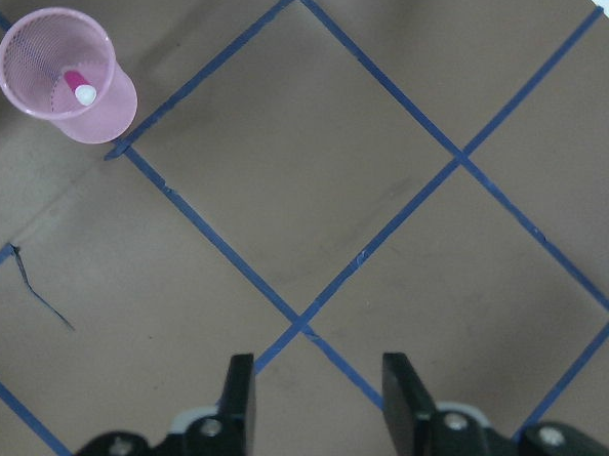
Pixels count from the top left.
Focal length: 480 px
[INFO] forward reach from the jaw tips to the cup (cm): 30
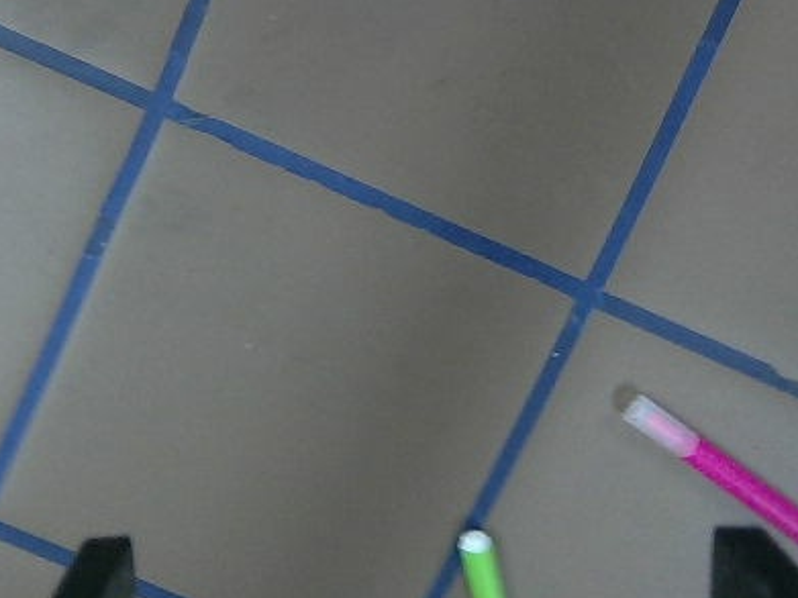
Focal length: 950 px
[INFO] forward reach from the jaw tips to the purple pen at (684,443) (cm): 32
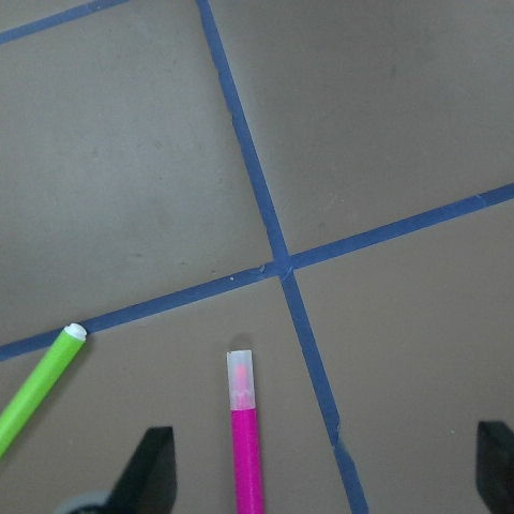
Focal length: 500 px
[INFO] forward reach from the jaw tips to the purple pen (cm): 15
